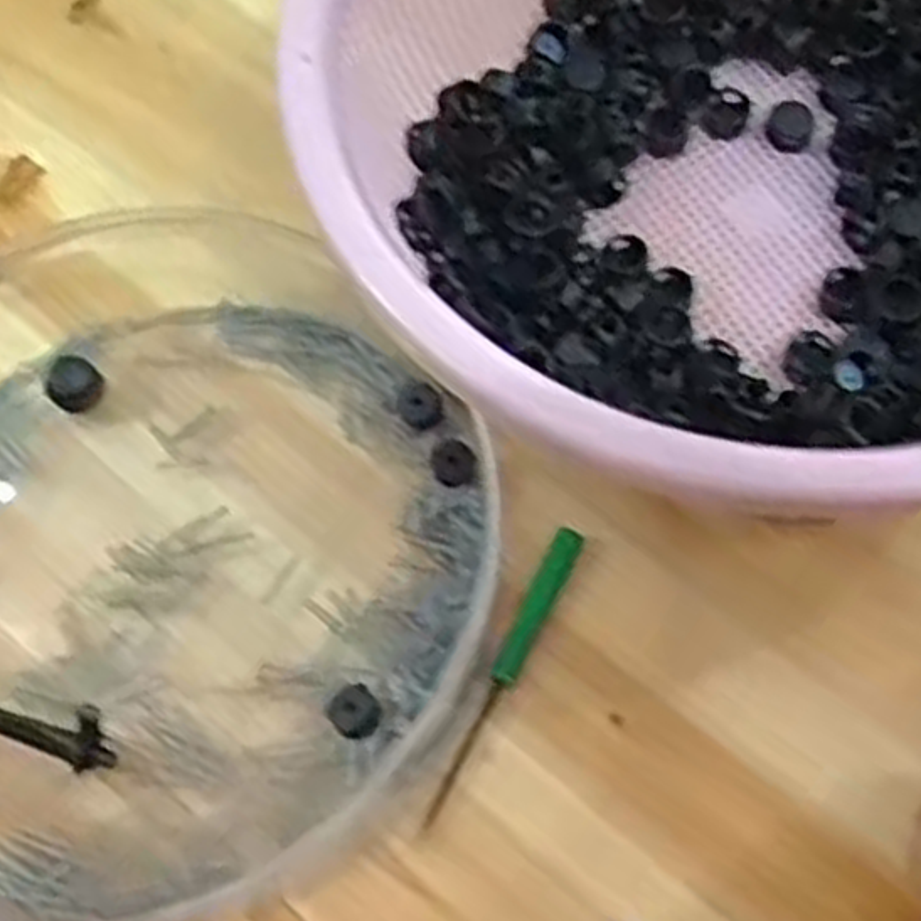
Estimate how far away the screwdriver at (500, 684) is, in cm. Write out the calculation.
Edge pixels: (574, 530), (422, 834)
True size parallel to the image plane ~ 9.9 cm
Size in the image = sqrt((574 - 422)**2 + (834 - 530)**2) = 340 px
Focal length ~ 1220 px
Distance from the camera = focal length * true size / size in the image = 1220 * 9.9 / 340 = 35.5 cm
